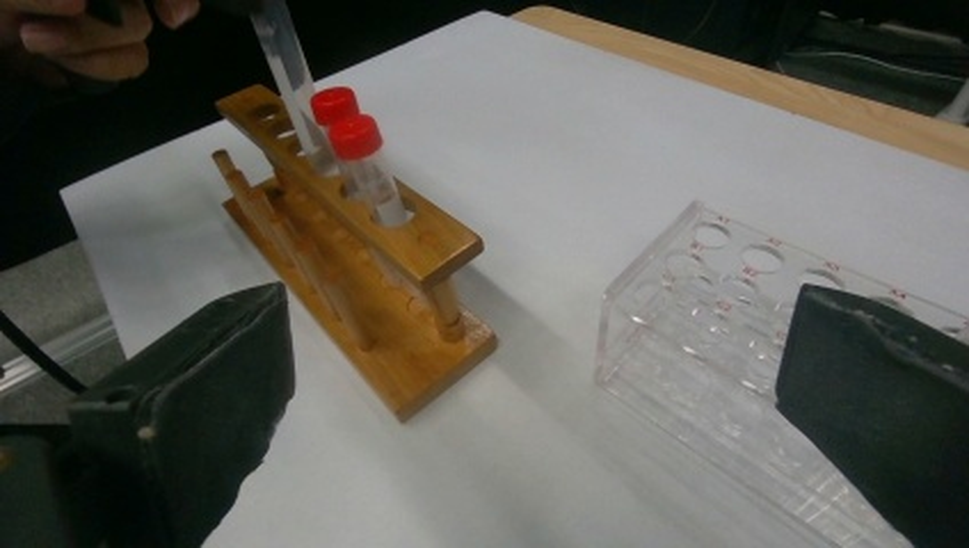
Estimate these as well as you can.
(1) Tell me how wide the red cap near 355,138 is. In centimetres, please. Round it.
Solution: ~2 centimetres
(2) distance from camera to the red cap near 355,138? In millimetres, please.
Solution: ~202 millimetres
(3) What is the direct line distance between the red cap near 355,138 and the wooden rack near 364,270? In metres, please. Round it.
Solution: ~0.13 metres
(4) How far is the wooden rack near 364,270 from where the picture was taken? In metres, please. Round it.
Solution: ~0.31 metres
